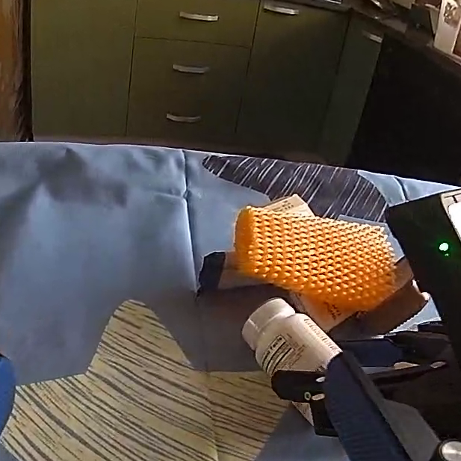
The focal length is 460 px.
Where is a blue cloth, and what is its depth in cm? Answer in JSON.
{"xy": [50, 234], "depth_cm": 40.2}
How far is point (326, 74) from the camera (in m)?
1.820
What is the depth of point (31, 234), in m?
0.399
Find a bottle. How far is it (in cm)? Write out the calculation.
Position in the image: (286, 342)
Opposite edges: (262, 367), (311, 318)
Size in pixels = sqrt((311 - 262)**2 + (367 - 318)**2) = 69 px
Actual size ~ 4.7 cm
Distance = focal length * actual size / size in pixels = 460 * 4.7 / 69 = 31.3 cm
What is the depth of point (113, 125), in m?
1.897
